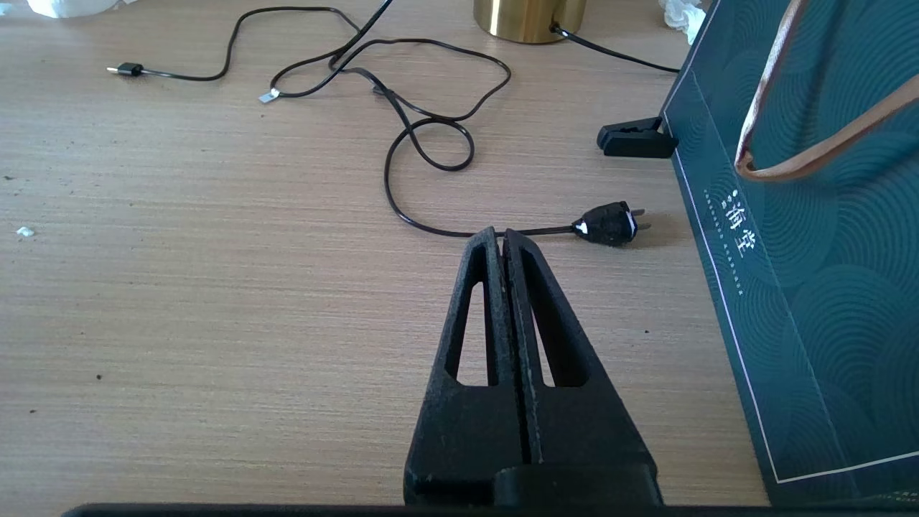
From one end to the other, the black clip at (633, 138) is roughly 7.1 cm.
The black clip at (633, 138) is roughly 3.4 cm across.
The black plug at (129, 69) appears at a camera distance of 44.6 cm.
